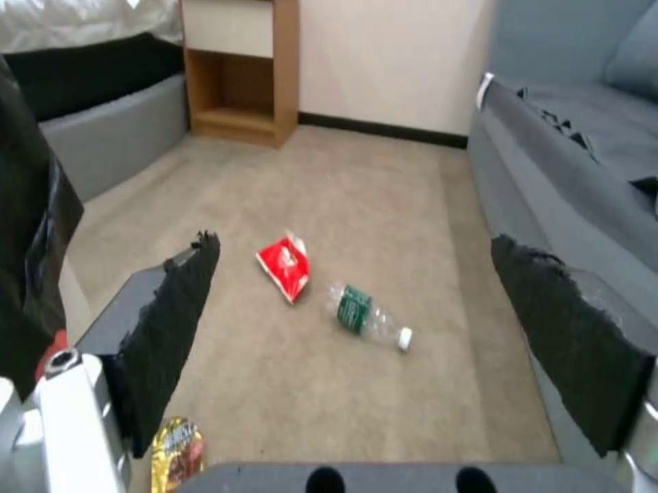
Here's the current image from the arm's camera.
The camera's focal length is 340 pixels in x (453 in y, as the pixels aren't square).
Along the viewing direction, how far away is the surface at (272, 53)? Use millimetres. About 1273 millimetres.
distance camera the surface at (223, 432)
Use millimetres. About 516 millimetres.
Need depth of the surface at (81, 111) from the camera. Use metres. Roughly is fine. About 0.97 metres.
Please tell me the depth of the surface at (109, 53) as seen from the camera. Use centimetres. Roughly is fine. About 104 centimetres.
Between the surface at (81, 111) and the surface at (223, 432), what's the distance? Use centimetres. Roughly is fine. About 88 centimetres.
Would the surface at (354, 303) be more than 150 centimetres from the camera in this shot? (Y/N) N.
